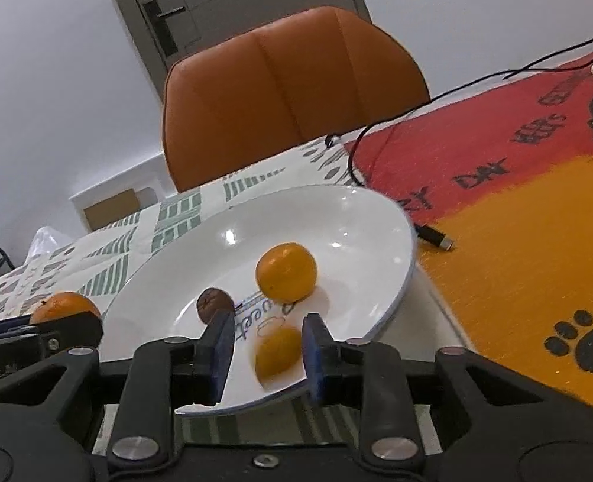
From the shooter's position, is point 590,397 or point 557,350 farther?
point 557,350

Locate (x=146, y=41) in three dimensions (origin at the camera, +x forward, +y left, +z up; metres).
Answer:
(1.469, 0.558, 0.749)

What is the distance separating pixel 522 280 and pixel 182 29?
1581mm

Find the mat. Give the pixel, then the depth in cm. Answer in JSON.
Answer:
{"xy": [550, 210], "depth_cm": 27.2}

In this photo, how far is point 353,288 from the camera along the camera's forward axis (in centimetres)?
26.1

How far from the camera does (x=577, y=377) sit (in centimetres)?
16.6

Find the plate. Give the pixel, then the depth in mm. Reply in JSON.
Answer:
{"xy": [372, 233], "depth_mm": 272}

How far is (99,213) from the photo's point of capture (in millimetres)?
1678

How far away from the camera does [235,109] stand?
74.2cm

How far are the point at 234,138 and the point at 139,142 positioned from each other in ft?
3.464

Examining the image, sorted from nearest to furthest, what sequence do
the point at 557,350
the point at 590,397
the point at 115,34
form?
the point at 590,397, the point at 557,350, the point at 115,34

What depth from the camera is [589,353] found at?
0.567 ft

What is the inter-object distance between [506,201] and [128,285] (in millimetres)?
284

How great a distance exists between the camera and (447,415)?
7.6 cm

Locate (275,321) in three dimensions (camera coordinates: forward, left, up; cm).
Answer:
(26.8, 1.3, -4.9)

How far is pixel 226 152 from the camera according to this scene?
726 millimetres

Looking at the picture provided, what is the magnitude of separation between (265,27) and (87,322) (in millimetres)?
748

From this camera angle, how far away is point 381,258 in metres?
0.252

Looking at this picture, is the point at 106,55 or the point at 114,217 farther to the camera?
the point at 114,217
